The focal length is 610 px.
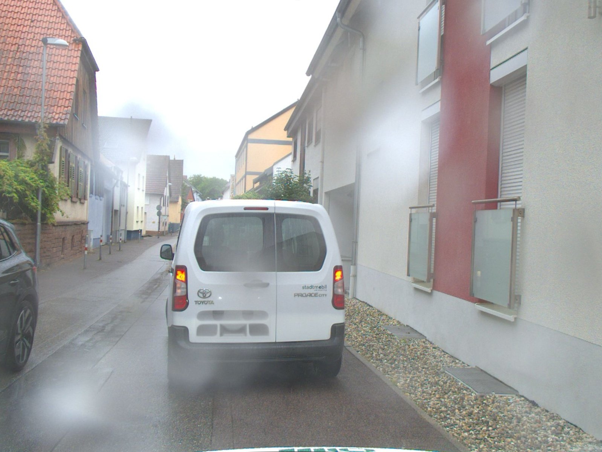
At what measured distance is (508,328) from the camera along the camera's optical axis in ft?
20.8

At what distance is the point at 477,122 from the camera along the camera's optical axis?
730cm

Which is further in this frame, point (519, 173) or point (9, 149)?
point (9, 149)

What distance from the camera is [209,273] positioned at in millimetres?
5662

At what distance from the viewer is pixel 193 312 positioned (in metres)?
5.64

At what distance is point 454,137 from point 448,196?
29.5 inches

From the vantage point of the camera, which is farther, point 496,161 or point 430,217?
point 430,217

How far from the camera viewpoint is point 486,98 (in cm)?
709

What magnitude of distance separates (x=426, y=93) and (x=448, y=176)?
5.53 feet

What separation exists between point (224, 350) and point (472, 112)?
13.7 ft

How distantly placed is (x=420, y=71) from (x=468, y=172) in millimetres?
2619

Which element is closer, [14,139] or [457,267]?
[457,267]

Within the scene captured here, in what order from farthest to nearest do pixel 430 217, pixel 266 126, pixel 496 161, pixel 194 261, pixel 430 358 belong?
pixel 266 126 > pixel 430 217 > pixel 430 358 > pixel 496 161 > pixel 194 261

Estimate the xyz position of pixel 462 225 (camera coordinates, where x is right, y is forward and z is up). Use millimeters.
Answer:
(2034, 7648, 11)

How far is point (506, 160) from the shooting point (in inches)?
270

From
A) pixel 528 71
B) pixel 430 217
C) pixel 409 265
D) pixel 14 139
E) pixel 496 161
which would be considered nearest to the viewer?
pixel 528 71

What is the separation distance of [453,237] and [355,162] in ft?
22.9

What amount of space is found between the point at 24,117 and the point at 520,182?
16394 mm

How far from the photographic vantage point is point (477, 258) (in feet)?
23.0

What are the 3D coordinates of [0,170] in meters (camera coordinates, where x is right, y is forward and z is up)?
(-7.85, 15.77, 1.39)

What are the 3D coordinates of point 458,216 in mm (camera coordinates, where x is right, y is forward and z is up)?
(2023, 7834, 119)

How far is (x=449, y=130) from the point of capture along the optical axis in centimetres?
826

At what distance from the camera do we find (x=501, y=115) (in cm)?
689
